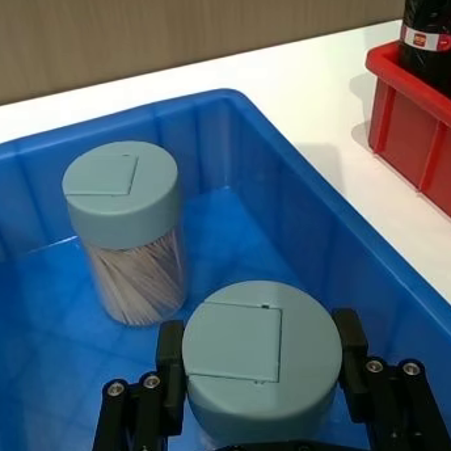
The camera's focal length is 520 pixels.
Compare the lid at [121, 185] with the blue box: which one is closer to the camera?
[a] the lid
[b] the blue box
[a] the lid

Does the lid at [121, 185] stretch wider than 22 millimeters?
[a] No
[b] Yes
[b] Yes

